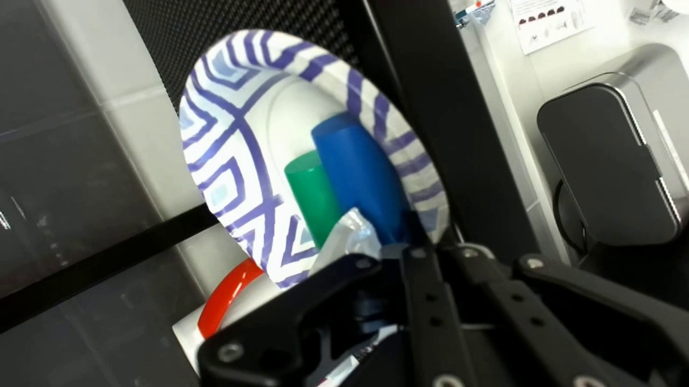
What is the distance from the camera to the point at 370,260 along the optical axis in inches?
4.78

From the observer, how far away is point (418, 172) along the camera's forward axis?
0.428 feet

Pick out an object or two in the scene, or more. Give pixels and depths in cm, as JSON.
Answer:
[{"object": "red plate", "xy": [223, 301], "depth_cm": 25.9}, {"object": "broad black beam", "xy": [457, 118], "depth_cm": 17.6}, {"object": "bowl", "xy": [245, 161], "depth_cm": 21.1}, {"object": "steel box", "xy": [609, 161], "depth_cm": 53.3}]

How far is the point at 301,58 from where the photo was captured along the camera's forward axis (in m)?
0.130

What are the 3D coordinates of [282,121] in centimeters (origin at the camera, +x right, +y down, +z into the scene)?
(-3.1, -3.5, 18.9)

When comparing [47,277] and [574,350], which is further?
[47,277]

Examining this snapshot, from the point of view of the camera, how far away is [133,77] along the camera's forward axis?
40.4 centimetres

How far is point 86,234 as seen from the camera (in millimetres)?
372

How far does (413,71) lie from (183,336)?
235mm

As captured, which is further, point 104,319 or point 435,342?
point 104,319

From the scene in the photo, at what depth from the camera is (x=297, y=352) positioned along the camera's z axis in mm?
87

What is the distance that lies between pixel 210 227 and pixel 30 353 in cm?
18.4

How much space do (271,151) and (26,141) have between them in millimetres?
292

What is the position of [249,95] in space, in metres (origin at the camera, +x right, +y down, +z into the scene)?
(-0.045, -0.046, 0.183)

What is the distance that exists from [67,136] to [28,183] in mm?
52

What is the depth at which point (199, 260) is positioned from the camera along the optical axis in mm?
422

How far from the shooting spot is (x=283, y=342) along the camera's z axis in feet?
0.291

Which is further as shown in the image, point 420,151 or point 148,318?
point 148,318
